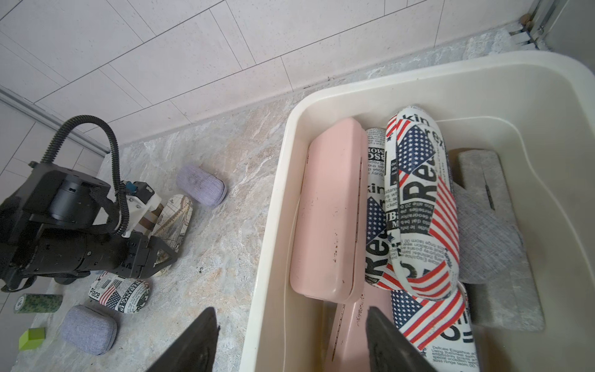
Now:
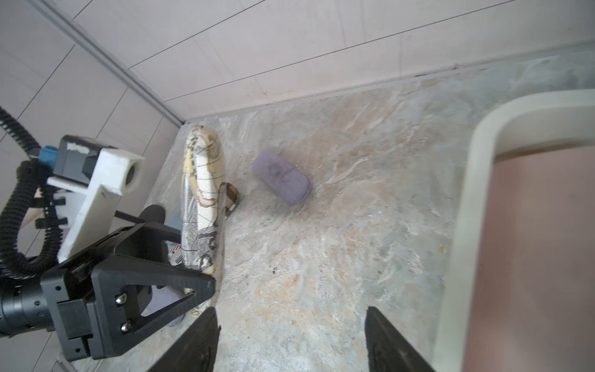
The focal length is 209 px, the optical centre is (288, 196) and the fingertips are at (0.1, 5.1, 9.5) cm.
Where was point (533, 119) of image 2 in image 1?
[319, 109]
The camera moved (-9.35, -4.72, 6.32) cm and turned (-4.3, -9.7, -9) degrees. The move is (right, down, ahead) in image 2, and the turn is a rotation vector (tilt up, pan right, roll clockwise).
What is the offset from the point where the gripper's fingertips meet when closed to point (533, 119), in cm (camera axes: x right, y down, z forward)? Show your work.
Same point in image 1: (319, 109)
Lens distortion: small
Corrected for the turn = (319, 109) rotated by (4.3, 9.7, 9) degrees = (374, 95)
Parallax in x = 374 - 533 = -159 px
Pixels from centre = 374 - 288 = 86 px
Depth = (focal length * move right - pixels from centre * move ahead) / parallax = (209 * (-9.35) - 86 * 6.32) / (-159) = (-1954.15 - 543.52) / (-159) = -2497.67 / (-159) = 15.7 cm
Right of the camera ≈ 18.5 cm
Down from the camera ≈ -5.5 cm
Offset = (right, down, depth) - fingertips = (18.5, -5.5, 15.7) - (0.1, 5.1, 9.5) = (18.4, -10.6, 6.2) cm
Is that point where the fingertips would close? no
